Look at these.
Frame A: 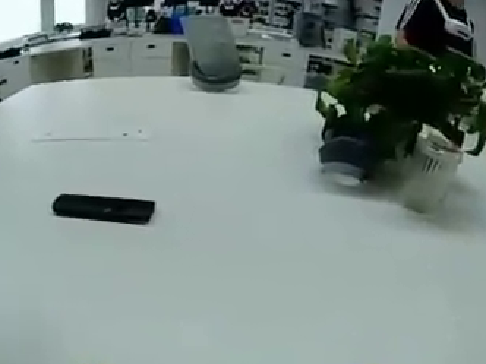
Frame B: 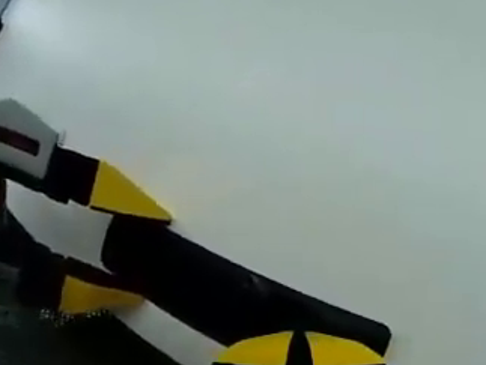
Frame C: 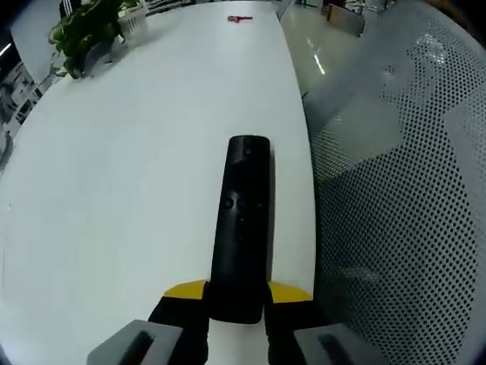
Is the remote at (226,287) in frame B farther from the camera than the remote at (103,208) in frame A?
Nope.
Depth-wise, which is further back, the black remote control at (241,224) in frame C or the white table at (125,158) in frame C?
The white table.
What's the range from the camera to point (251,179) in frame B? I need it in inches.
6 in.
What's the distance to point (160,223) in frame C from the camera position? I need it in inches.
6 in.
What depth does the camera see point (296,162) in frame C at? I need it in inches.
7 in.
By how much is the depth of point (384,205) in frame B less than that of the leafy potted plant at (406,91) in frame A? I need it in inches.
13 in.
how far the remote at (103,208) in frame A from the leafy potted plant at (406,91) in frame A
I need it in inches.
20 in.
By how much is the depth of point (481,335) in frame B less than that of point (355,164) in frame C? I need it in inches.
2 in.
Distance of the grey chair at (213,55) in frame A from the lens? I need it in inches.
62 in.
